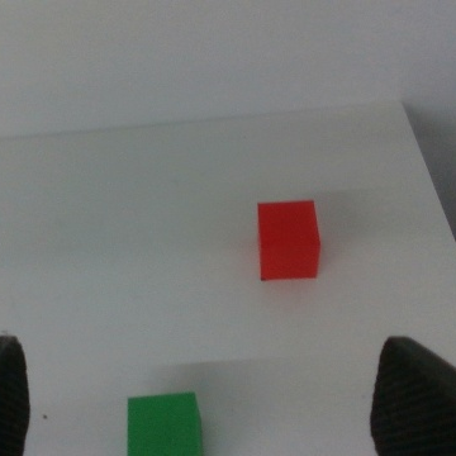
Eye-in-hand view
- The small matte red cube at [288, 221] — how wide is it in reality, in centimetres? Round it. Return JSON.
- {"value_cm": 5}
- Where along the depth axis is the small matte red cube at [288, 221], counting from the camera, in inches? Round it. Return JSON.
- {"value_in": 19}
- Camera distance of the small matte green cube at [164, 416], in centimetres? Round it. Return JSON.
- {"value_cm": 40}
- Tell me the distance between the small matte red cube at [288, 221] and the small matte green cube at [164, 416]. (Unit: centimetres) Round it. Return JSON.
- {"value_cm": 20}
